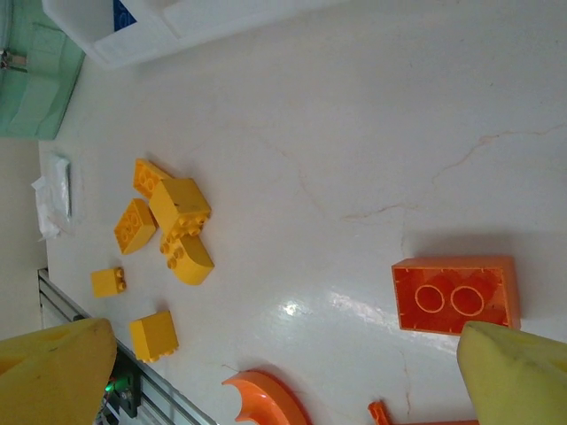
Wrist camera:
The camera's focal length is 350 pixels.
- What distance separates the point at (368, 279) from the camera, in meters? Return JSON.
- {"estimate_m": 0.20}
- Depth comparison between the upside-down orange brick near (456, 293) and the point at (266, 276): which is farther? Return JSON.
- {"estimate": "point at (266, 276)"}
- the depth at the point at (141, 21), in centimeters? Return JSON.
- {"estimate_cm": 25}
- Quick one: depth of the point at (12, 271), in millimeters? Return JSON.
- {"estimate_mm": 656}
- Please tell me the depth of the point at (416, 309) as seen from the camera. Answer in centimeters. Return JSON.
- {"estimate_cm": 17}
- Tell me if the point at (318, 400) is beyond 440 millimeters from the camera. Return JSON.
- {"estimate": false}
